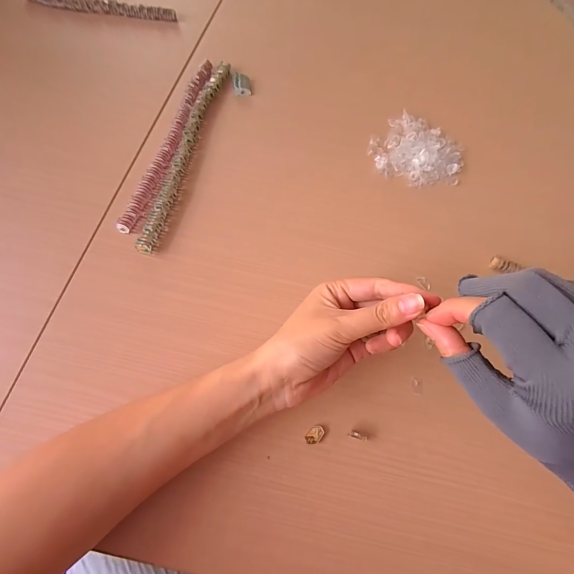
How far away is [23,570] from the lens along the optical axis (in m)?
0.177

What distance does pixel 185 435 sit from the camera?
20.6 centimetres

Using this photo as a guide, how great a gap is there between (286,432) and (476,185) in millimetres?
346

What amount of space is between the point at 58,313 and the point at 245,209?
207 millimetres

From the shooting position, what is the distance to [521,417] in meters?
0.169

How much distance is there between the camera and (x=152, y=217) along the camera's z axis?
0.320m

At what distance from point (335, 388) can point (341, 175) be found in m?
0.241

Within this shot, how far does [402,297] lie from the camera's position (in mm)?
203

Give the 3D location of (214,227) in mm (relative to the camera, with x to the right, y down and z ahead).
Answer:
(-77, -63, 333)

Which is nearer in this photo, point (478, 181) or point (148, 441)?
point (148, 441)

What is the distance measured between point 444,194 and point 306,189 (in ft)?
0.535

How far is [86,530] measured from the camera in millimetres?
194

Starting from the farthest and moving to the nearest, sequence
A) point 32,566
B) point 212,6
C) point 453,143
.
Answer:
point 212,6
point 453,143
point 32,566

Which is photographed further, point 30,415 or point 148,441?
point 30,415

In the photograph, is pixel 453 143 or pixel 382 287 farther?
pixel 453 143

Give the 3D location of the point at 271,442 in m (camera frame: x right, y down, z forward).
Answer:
(-0.013, 0.125, 0.251)

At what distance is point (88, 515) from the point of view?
189mm

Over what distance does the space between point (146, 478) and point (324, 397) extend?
14.1 centimetres

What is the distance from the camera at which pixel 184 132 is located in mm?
360

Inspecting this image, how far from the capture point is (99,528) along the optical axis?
0.657 ft

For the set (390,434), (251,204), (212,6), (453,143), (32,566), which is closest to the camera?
(32,566)

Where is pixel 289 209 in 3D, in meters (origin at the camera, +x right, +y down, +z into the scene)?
(0.003, -0.087, 0.351)

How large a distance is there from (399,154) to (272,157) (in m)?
0.152
